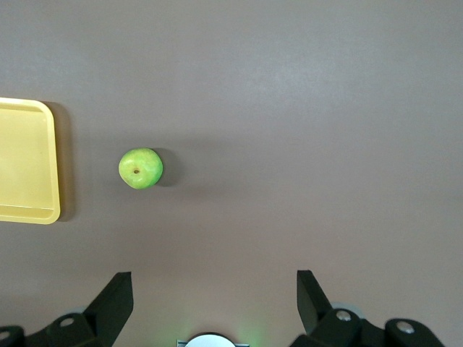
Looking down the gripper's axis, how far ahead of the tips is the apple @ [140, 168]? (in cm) Counting only the direction the gripper points, the apple @ [140, 168] is ahead of the jaw tips by 37.1 centimetres.
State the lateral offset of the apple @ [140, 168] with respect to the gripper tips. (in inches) Lining my fingers up with the apple @ [140, 168] takes a sideways move of 6.3 inches to the left.
